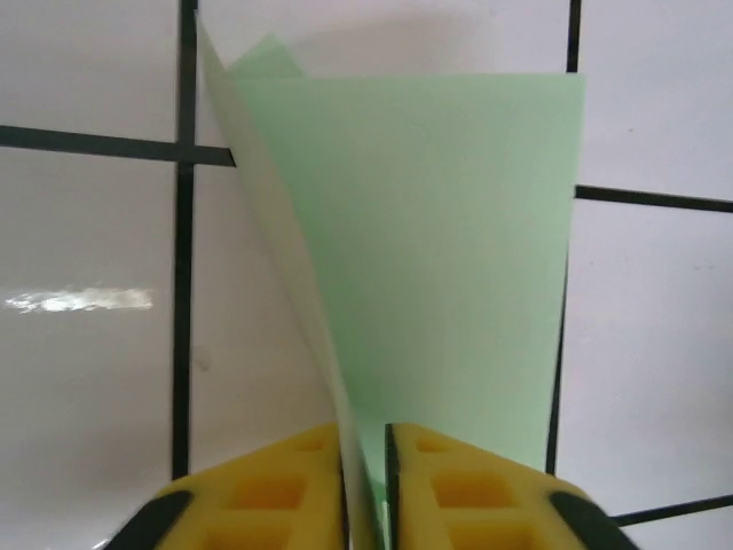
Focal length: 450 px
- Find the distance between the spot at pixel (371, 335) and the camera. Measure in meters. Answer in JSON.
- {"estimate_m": 0.110}
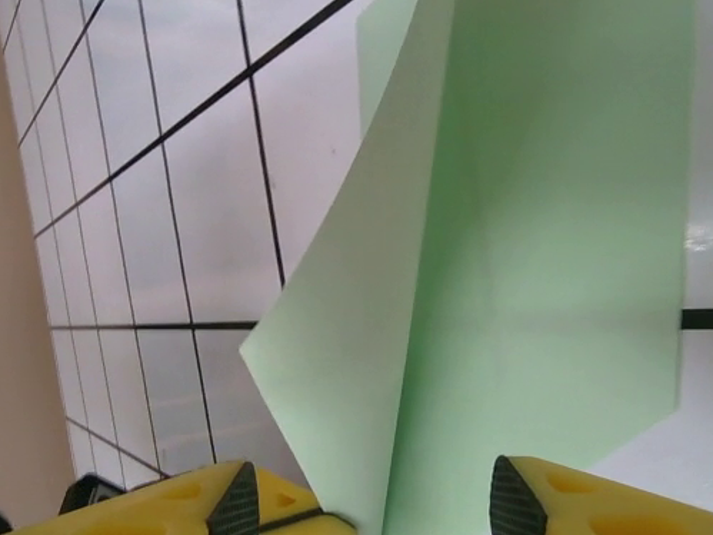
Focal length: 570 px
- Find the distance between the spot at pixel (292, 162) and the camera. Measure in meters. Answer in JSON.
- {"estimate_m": 0.206}
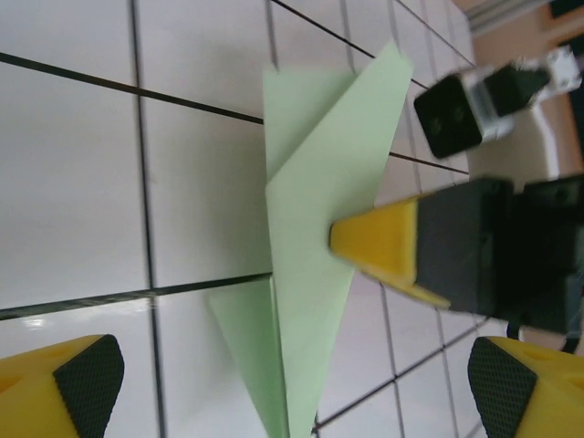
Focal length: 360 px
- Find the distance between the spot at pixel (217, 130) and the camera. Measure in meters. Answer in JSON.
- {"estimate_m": 0.211}
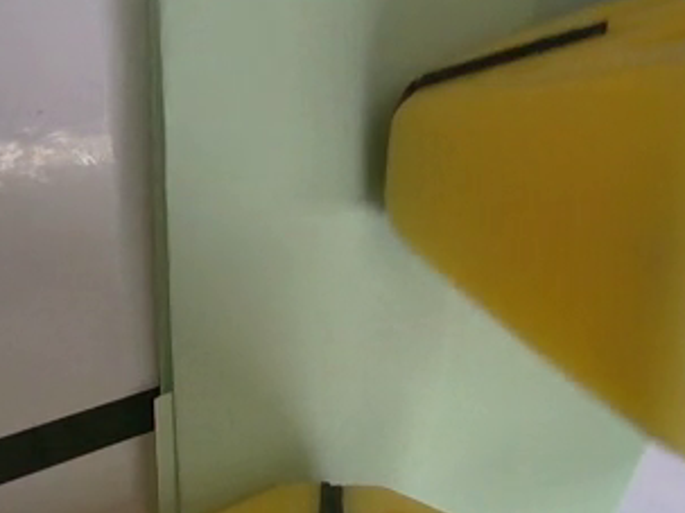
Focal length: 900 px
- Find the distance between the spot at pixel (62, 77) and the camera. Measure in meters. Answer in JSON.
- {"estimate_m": 0.075}
